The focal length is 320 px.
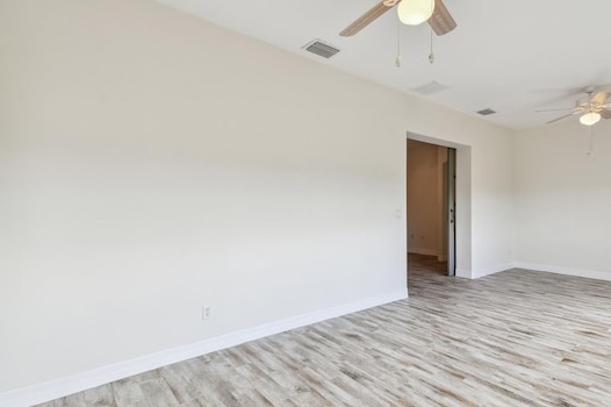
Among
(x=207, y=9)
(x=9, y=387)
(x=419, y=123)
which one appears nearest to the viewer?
(x=9, y=387)

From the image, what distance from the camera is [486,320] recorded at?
353cm

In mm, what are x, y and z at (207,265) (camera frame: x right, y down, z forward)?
(-862, 555, 2932)

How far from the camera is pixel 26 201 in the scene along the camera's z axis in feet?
7.45

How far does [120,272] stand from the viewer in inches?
101

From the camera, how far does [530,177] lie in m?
6.35

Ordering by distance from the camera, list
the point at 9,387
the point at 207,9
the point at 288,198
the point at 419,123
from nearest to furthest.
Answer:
the point at 9,387, the point at 207,9, the point at 288,198, the point at 419,123

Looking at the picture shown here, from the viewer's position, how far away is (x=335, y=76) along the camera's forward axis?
151 inches

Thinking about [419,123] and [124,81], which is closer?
[124,81]

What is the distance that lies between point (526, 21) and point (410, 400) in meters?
3.25

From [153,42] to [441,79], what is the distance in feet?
10.7

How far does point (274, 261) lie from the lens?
3.33 m

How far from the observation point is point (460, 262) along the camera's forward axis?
18.8 ft

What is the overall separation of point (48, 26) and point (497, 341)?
4462 millimetres

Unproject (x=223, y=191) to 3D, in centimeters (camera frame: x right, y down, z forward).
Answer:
(-74, -11, 303)

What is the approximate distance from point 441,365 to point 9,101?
3.63 m

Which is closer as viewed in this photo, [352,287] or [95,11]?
[95,11]

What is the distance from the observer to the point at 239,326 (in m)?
3.10

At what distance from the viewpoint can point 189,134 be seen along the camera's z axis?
2.87m

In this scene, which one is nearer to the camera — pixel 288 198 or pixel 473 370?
pixel 473 370

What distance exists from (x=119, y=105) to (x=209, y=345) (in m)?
2.12

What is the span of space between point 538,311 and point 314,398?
3279mm

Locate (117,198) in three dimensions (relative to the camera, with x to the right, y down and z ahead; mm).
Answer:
(-1408, -37, 2557)
